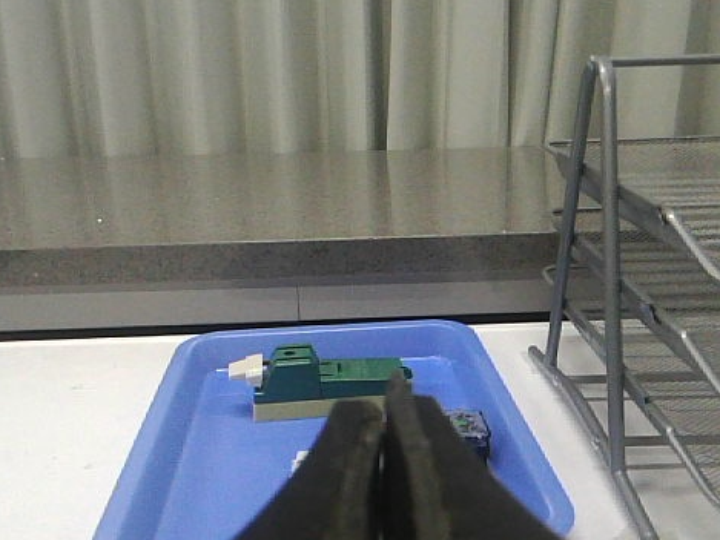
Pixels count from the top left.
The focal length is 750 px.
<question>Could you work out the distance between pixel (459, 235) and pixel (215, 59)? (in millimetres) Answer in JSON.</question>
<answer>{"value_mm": 721}</answer>
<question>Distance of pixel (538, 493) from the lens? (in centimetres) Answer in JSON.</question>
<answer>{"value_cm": 43.5}</answer>
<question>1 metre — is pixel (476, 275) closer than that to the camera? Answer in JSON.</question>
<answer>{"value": true}</answer>
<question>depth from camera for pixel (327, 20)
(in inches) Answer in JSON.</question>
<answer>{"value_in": 50.2}</answer>
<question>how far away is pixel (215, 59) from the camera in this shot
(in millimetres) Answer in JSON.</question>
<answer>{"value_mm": 1287}</answer>
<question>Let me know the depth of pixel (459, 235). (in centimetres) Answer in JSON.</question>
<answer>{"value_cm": 74.2}</answer>
